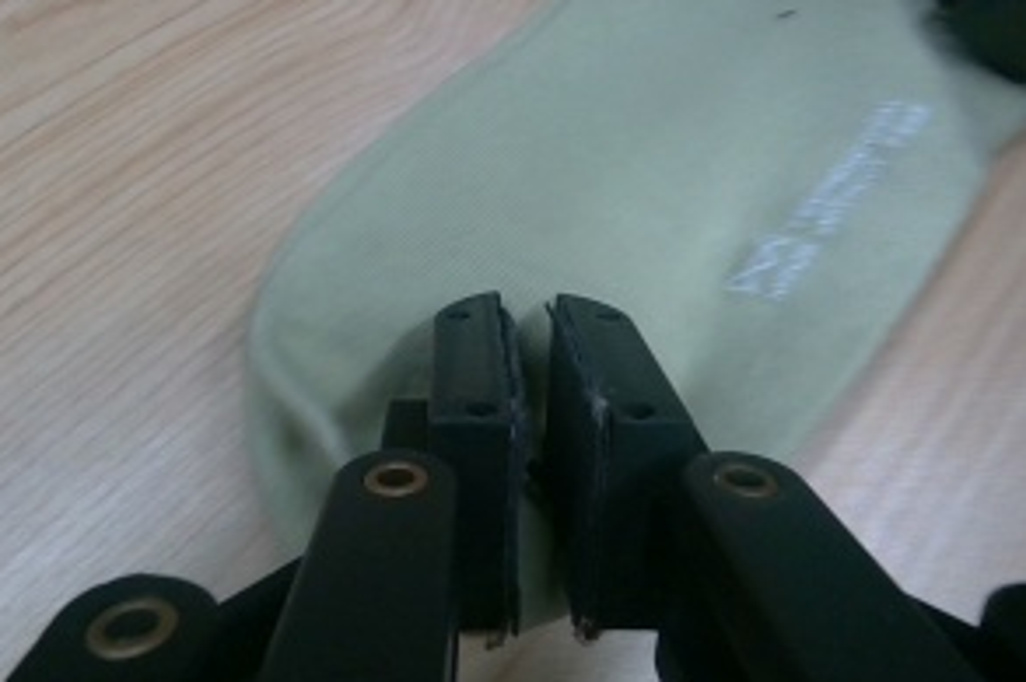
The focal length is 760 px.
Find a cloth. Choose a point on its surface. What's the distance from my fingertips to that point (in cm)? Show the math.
Where the fingertips would meet: pixel (520, 386), depth ≈ 11.4 cm
Cloth: pixel (705, 159), depth ≈ 12.7 cm
Ahead = object depth - fingertip depth = 12.7 - 11.4 = 1.3 cm
Right of the fingertips ≈ 3.2 cm
Down from the fingertips ≈ -3.7 cm
Distance = sqrt(ahead^2 + right^2 + down^2) = sqrt(1.3^2 + 3.2^2 + (-3.7)^2) = 5.1 cm
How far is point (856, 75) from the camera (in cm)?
14.2
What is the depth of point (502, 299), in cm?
10.6
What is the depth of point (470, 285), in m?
0.106
